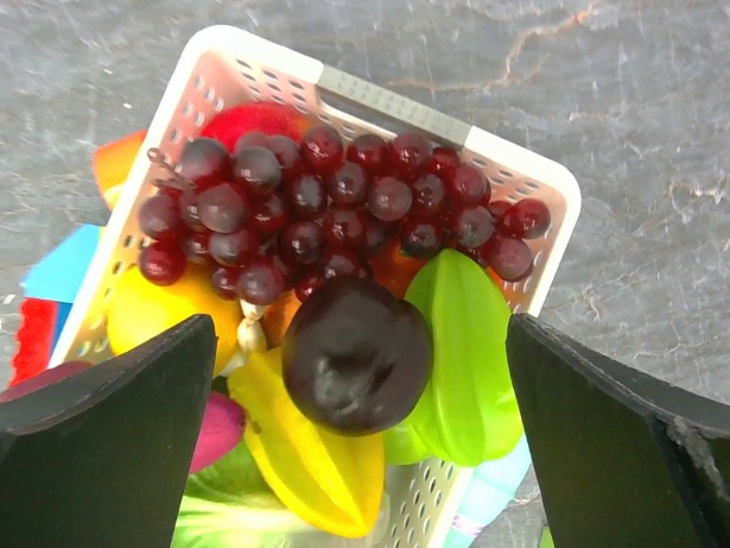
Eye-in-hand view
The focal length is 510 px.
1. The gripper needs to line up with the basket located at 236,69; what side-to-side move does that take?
left 0.067 metres
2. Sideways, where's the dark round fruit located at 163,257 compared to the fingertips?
left 0.089 metres
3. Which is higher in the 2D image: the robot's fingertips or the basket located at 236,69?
the basket located at 236,69
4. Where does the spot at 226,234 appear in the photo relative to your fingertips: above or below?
above
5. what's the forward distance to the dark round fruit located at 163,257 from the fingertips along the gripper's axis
0.066 metres
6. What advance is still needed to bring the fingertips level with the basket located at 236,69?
0.171 metres
